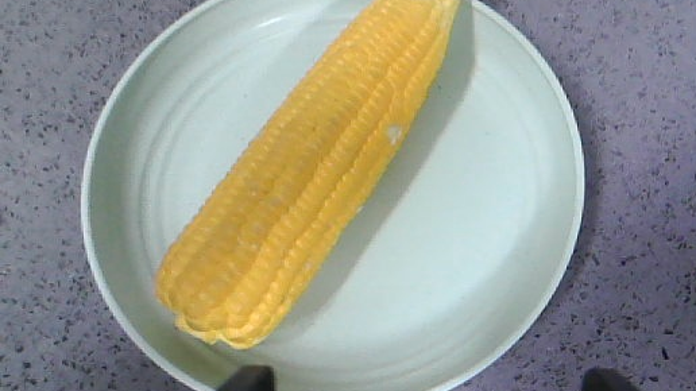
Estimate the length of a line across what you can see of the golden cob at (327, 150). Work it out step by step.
Real span: about 4.5 cm
Edges: (276, 111), (374, 186)
Span in pixels = sqrt((374 - 276)^2 + (186 - 111)^2) = 123 px
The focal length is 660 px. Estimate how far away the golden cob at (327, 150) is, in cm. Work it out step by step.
Depth = focal length * real span / span in pixels = 660 * 4.5 / 123 = 24.1 cm
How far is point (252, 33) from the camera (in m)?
0.30
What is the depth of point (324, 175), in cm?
23.8
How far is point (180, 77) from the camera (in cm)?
28.8
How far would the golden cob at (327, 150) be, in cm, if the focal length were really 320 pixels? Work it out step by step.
Depth = focal length * real span / span in pixels = 320 * 4.5 / 123 = 11.7 cm
